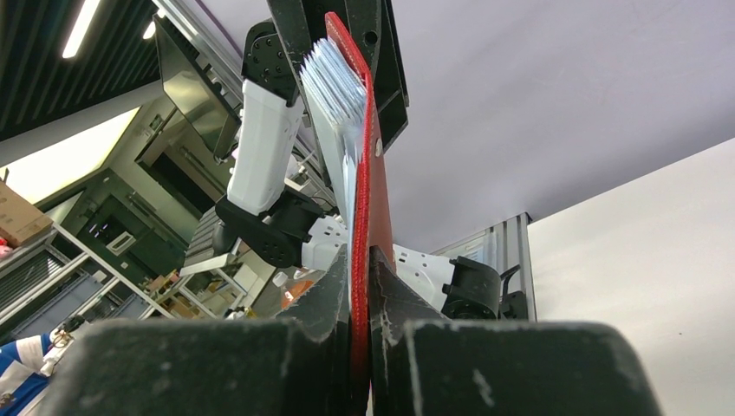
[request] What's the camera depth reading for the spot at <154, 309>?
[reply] Roughly 3.17m.
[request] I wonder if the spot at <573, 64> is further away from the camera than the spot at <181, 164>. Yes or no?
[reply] no
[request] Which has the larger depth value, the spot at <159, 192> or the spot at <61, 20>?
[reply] the spot at <159, 192>
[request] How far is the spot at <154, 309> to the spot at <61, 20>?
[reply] About 2.26m, straight-line.
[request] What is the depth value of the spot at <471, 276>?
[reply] Looks like 0.47m.
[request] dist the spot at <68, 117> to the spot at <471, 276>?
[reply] That's roughly 4.29m.
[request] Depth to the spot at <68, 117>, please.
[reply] 3.48m from the camera.
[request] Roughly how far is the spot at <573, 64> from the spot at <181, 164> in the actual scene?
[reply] Just about 4.78m.
